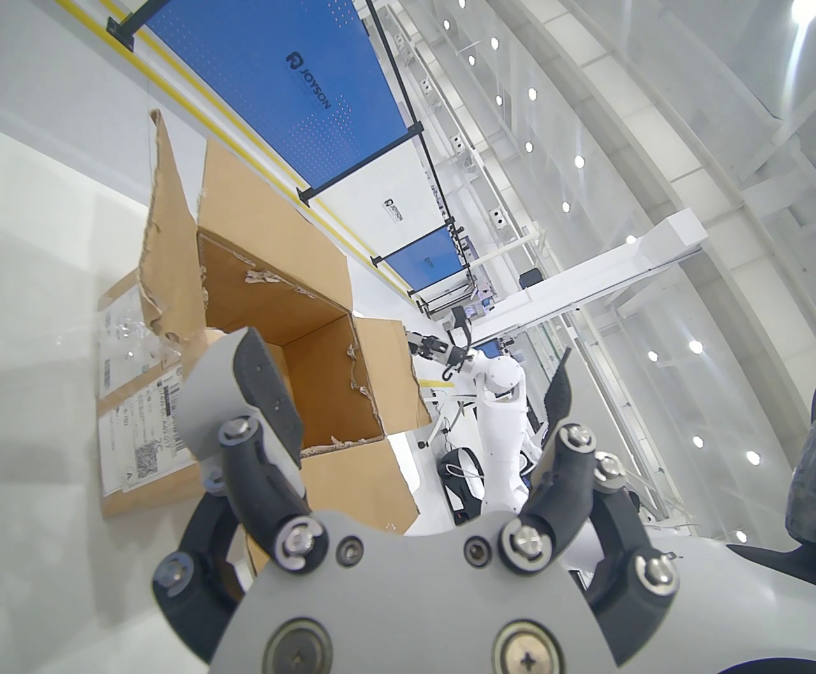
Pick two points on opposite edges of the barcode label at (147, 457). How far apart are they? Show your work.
Physical span ≈ 2.9 cm
Opposite edges: (147, 443), (147, 477)
Span in the image = 477 − 443 = 34 px
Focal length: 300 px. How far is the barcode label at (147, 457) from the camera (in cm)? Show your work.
Distance from the camera = focal length × physical span ÷ span in the image = 300 × 2.9 ÷ 34 = 25.6 cm
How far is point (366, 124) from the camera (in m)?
2.168
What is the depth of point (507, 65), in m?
6.859
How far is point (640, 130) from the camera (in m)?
5.697
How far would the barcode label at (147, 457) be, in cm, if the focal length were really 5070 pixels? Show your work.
Distance from the camera = focal length × physical span ÷ span in the image = 5070 × 2.9 ÷ 34 = 432.4 cm
